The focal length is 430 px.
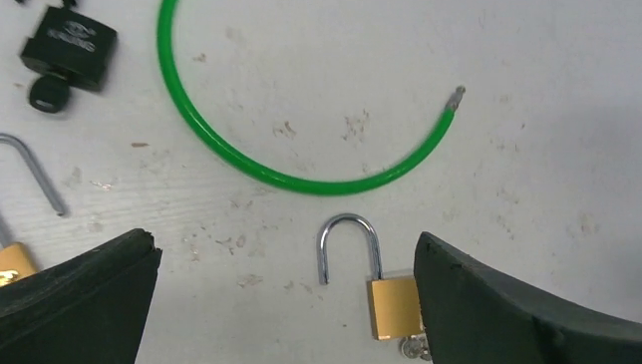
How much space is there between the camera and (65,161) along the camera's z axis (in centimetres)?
31.6

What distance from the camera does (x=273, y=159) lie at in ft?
1.233

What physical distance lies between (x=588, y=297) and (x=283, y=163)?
363mm

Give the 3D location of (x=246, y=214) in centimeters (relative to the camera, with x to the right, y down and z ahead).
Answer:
(-6.3, 2.8, 35.8)

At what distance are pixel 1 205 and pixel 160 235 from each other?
114 mm

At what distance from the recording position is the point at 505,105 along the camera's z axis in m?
0.480

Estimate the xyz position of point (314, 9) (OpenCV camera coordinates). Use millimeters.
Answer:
(-7, -165, 416)

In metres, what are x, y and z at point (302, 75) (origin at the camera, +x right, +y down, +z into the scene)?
(-0.018, -0.098, 0.399)

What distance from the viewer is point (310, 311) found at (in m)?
0.363

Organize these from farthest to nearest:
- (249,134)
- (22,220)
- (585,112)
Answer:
(585,112), (249,134), (22,220)

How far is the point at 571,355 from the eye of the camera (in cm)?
6.3

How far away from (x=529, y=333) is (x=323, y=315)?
0.307m

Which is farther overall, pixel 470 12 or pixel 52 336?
pixel 470 12

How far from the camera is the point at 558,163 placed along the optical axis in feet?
1.616

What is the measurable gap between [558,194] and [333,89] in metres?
0.279

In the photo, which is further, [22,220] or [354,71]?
[354,71]

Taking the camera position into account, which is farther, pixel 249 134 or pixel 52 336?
pixel 249 134

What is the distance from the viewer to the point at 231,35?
381 millimetres

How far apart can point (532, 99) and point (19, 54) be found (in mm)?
495

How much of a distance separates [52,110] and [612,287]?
57.6 centimetres

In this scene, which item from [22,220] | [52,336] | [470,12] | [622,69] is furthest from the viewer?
[622,69]

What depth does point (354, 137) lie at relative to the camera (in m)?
0.407

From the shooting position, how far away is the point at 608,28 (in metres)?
0.563
